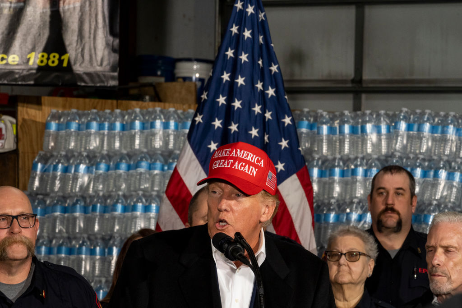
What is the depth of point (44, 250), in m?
14.517
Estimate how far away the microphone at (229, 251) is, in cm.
466.1
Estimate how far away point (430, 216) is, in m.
12.852
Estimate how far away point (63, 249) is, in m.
14.425
